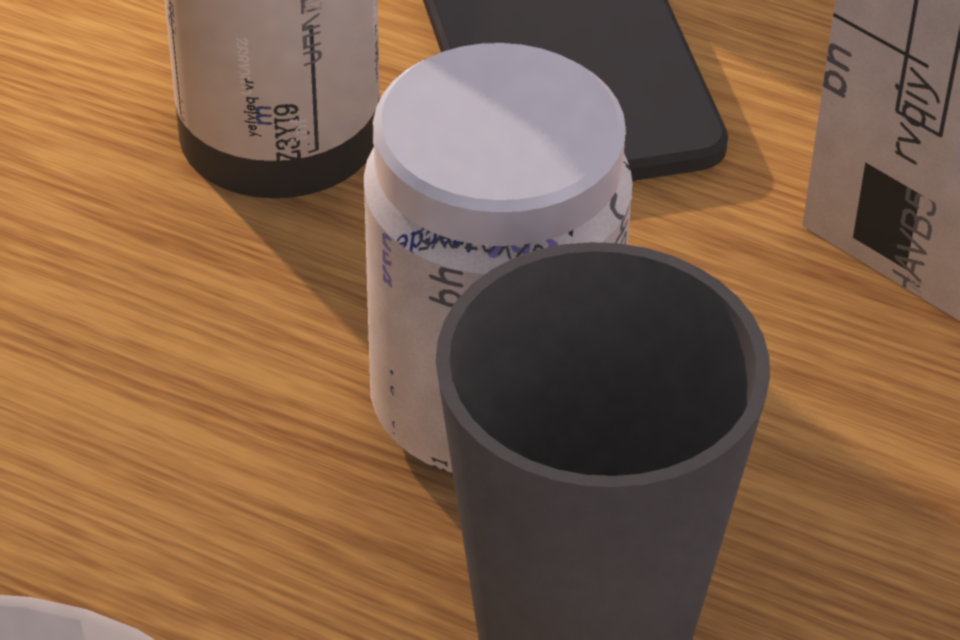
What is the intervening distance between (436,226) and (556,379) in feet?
0.151

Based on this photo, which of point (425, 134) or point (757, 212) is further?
point (757, 212)

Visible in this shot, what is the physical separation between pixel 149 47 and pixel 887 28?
0.242 m

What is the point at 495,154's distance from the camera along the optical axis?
0.588 metres

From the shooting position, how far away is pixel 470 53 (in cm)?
61.4

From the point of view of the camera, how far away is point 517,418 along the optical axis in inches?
23.04

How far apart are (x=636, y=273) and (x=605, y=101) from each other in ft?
0.190

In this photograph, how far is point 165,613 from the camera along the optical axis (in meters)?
0.618

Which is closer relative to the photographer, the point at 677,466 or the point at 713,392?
the point at 677,466

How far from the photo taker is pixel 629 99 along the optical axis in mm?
743

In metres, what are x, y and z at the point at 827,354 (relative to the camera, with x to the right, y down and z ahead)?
(0.096, 0.010, 0.683)

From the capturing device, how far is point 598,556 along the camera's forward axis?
53.3 centimetres

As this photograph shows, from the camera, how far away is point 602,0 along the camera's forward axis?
77.6 centimetres

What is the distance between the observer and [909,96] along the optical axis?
65.7cm

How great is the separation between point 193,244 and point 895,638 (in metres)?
0.231

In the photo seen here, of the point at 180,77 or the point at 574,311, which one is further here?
the point at 180,77

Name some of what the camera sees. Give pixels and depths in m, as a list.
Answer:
- cup [604,405]: 0.590 m

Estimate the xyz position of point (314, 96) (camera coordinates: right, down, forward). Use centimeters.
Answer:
(-4.7, -6.3, 69.9)
